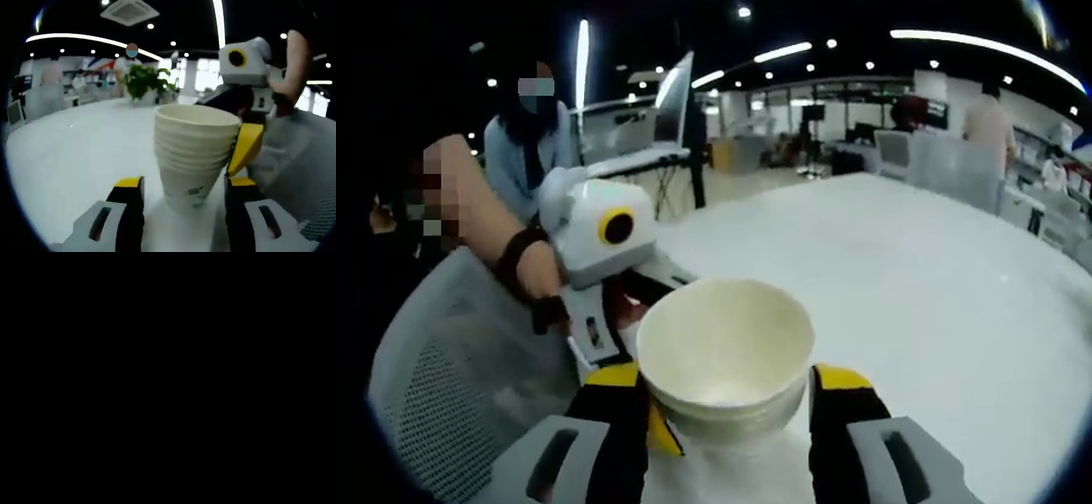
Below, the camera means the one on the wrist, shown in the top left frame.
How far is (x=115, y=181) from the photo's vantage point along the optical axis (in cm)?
15.2

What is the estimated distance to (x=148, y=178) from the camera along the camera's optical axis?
0.17 metres

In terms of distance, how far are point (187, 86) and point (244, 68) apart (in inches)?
216.52

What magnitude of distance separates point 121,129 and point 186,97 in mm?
1418

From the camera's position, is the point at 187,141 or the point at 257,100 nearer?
the point at 187,141

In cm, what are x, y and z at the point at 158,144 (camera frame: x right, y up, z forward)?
(-0.8, -1.4, 8.8)

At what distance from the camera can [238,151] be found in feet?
0.26

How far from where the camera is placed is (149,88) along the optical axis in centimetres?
74.5

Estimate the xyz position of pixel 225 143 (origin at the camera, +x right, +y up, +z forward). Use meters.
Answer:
(0.039, -0.012, 0.072)

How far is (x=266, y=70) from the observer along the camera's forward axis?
0.317 ft

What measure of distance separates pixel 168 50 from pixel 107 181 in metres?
5.57

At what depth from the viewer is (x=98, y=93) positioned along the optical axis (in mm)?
2531

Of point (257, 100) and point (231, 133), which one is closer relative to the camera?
point (231, 133)

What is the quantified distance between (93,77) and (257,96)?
5388mm

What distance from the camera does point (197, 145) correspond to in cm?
7.0

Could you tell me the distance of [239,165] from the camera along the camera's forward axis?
0.08 m

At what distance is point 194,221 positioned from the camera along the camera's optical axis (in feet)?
0.32

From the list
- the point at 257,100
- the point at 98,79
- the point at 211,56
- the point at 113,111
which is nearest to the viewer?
the point at 257,100

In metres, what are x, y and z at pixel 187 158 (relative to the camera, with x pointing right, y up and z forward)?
(0.013, -0.021, 0.075)

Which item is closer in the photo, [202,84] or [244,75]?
[244,75]

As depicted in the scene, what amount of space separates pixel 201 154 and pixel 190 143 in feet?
0.04

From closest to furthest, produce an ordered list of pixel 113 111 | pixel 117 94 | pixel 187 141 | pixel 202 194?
1. pixel 187 141
2. pixel 202 194
3. pixel 113 111
4. pixel 117 94

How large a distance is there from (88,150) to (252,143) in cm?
30.2
